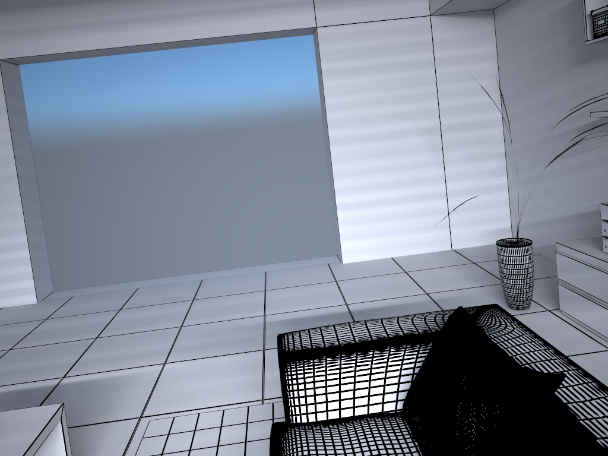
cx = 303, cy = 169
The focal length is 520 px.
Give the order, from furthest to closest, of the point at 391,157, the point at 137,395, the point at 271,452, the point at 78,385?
the point at 391,157, the point at 78,385, the point at 137,395, the point at 271,452

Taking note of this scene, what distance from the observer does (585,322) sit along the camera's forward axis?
2.95 m

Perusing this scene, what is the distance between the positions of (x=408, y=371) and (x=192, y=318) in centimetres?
244

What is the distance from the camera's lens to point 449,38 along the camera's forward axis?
489 cm

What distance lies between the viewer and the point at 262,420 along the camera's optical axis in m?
2.41

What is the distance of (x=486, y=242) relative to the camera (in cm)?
505

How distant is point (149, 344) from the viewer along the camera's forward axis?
11.5 feet

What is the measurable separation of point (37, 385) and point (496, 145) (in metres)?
4.18

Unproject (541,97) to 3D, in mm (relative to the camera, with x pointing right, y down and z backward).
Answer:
(1920, -584, -4237)

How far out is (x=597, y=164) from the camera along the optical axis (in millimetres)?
3604

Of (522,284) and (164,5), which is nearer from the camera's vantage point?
(522,284)

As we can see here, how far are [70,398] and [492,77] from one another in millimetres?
4261

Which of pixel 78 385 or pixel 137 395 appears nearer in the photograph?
pixel 137 395

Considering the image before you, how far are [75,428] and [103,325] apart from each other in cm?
151

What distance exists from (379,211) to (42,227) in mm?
3259

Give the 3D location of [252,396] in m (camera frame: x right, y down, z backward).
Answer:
(-0.26, 1.15, -2.65)

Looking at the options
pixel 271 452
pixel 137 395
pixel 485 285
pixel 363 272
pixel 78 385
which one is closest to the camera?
pixel 271 452

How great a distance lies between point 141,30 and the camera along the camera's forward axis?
469 cm

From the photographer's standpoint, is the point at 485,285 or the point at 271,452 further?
the point at 485,285

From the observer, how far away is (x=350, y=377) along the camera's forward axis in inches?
71.8

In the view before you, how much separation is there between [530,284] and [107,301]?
344 cm

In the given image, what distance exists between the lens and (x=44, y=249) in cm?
508

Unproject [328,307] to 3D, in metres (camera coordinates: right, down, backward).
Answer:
(0.18, 1.01, -3.82)
